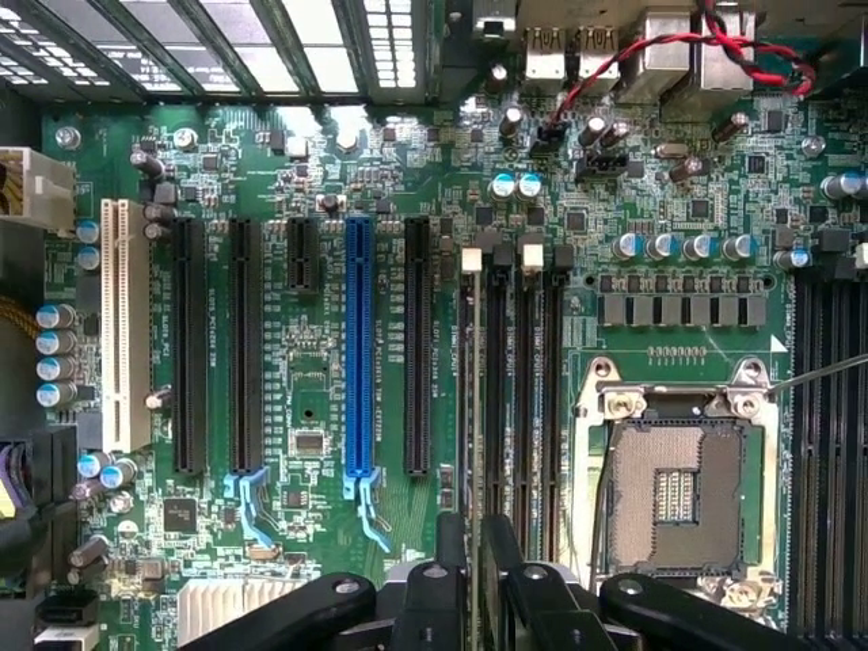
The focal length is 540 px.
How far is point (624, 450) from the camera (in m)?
0.196
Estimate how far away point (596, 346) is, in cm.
19.6
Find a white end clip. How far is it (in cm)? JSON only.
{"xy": [471, 255], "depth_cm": 17.6}
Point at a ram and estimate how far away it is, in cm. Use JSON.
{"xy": [471, 406], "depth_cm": 19.5}
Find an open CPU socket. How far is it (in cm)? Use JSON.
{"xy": [673, 497], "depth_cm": 19.6}
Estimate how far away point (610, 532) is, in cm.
19.6
